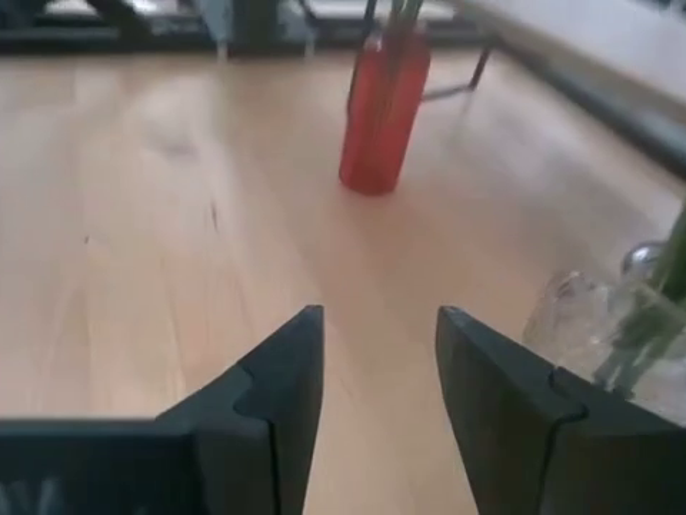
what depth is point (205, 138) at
41.6cm
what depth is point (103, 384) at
24.2cm
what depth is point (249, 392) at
6.6cm
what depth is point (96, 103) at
42.7cm
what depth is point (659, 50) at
31.6cm
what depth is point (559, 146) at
50.9cm
